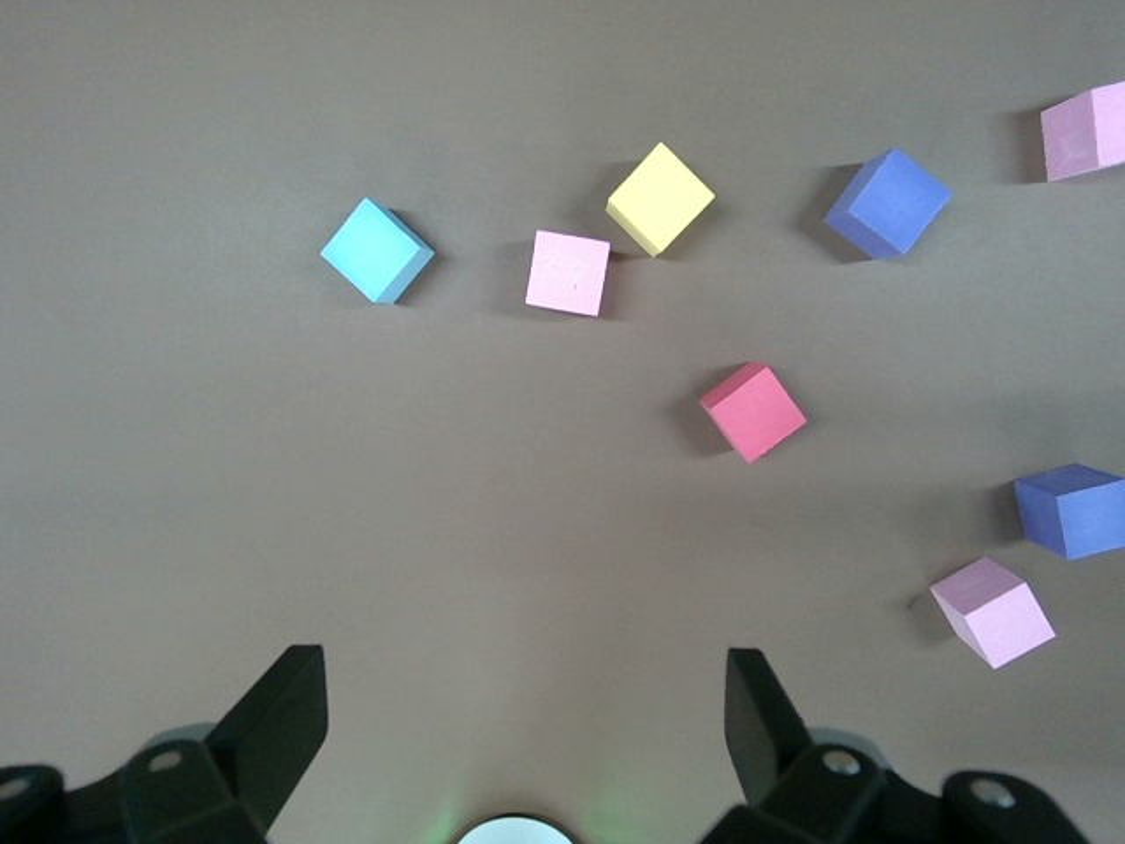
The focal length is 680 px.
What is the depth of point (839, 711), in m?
0.683
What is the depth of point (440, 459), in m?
0.648
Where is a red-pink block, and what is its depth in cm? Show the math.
Position in the image: (751, 408)
Edges: (729, 378), (777, 443)
Size in the image = sqrt((777 - 729)**2 + (443 - 378)**2) = 81 px
True size ~ 6.9 cm
Distance from the camera = focal length * true size / size in the image = 680 * 6.9 / 81 = 57.9 cm
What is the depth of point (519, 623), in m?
0.675
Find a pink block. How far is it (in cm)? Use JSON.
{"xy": [990, 607], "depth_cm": 59.3}
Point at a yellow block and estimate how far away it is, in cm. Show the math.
Position in the image: (661, 194)
Edges: (627, 231), (688, 170)
Size in the image = sqrt((688 - 627)**2 + (231 - 170)**2) = 86 px
True size ~ 6.6 cm
Distance from the camera = focal length * true size / size in the image = 680 * 6.6 / 86 = 52.2 cm
